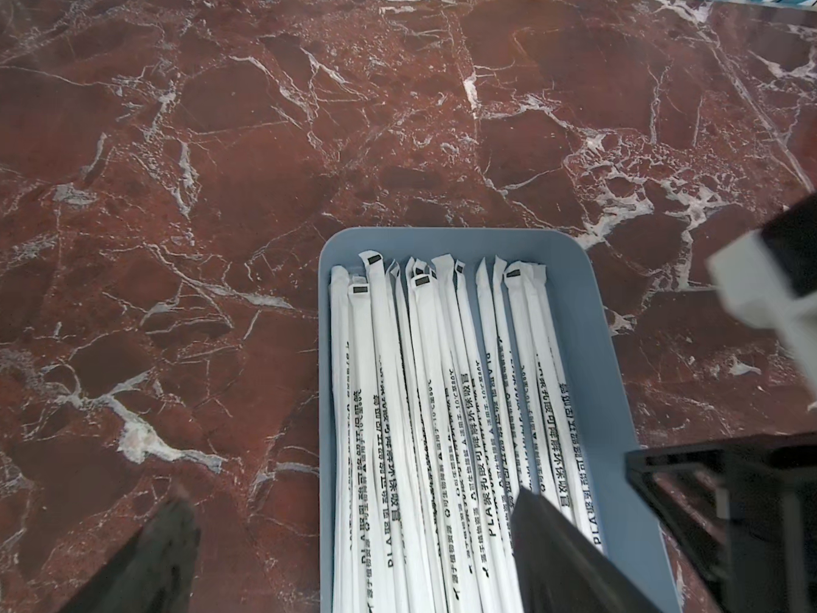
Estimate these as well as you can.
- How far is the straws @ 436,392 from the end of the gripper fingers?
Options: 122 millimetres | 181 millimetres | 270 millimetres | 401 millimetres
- 181 millimetres
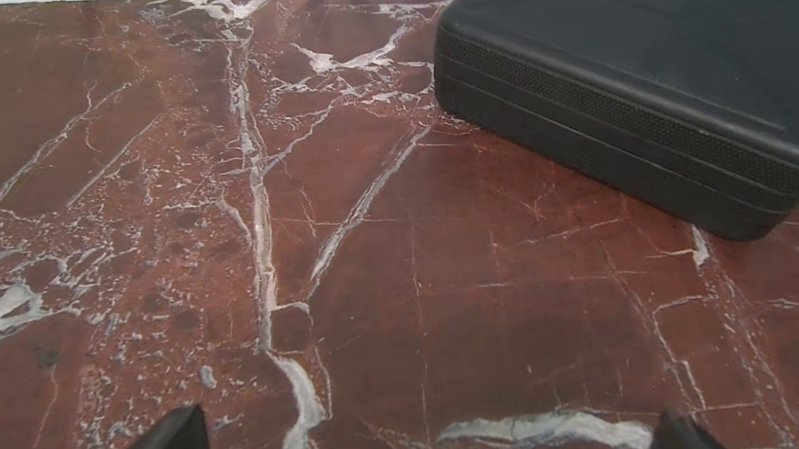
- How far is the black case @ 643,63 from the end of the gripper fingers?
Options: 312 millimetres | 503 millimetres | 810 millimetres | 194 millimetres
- 194 millimetres
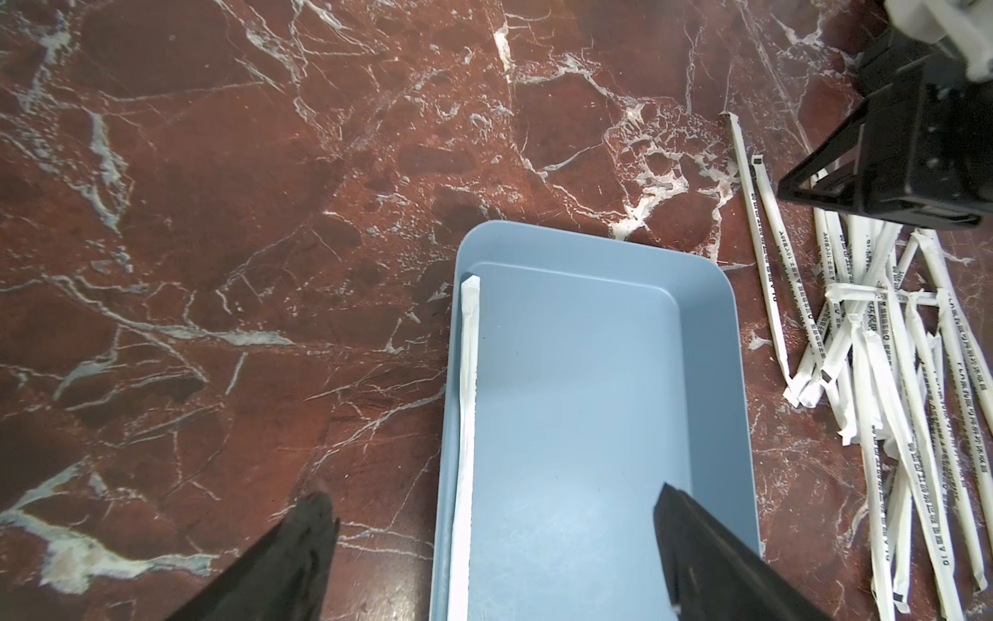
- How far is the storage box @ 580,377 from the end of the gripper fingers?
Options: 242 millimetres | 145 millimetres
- 145 millimetres
